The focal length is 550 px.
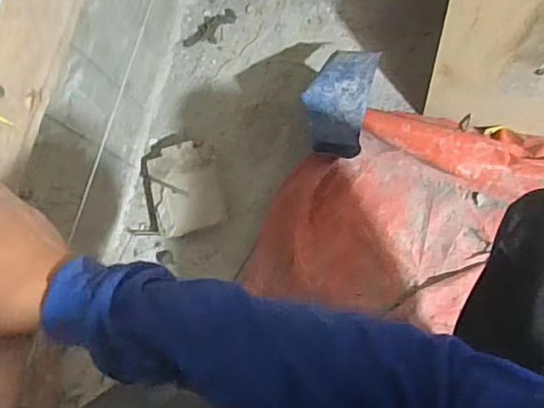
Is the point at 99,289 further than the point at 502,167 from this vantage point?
No

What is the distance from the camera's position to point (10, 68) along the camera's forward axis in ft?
1.596

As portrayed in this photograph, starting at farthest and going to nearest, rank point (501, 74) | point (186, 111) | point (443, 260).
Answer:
point (186, 111)
point (443, 260)
point (501, 74)

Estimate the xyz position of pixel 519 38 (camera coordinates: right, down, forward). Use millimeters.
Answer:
(295, -197, 616)

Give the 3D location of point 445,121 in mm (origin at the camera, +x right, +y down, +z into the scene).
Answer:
(247, -117, 756)

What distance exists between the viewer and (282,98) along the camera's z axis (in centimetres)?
81.1

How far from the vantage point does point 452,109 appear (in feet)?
2.425

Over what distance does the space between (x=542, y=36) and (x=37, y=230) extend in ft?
1.839

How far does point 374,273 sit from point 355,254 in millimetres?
35

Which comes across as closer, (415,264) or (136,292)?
(136,292)

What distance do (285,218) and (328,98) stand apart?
0.171 m

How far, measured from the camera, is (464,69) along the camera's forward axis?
2.214 ft

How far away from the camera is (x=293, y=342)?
315mm

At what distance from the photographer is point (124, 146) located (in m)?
0.753

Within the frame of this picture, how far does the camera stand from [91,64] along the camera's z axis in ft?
2.091

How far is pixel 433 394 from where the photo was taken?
28.4cm

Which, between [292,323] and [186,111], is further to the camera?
[186,111]

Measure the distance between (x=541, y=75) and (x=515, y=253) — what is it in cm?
36.5

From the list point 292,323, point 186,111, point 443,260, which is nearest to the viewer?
point 292,323

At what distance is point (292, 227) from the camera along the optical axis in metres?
0.739

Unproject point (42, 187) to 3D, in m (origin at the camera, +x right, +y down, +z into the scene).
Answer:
(-0.231, -0.018, 0.605)

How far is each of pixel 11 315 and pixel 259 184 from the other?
1.593ft
